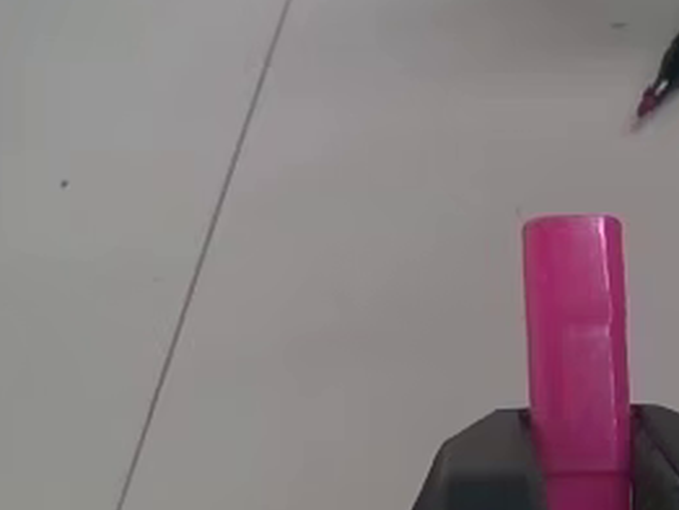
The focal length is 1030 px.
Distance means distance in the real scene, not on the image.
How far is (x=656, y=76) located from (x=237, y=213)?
0.432 ft

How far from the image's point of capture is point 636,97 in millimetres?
274

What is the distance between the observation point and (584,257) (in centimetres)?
9.7

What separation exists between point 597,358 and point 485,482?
0.022 m

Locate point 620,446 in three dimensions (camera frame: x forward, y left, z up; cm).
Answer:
(9.2, -2.6, -1.8)

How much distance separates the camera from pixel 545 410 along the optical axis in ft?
0.312

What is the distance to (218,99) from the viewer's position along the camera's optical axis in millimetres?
364

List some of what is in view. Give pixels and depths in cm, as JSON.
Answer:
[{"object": "cap", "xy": [574, 361], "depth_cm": 9.4}]

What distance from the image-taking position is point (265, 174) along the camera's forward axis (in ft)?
1.081

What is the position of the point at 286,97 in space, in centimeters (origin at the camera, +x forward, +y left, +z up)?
(34.8, 1.6, 5.1)

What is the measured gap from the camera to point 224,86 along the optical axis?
367mm

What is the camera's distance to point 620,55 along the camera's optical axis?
0.937ft

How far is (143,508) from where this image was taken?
0.272 metres
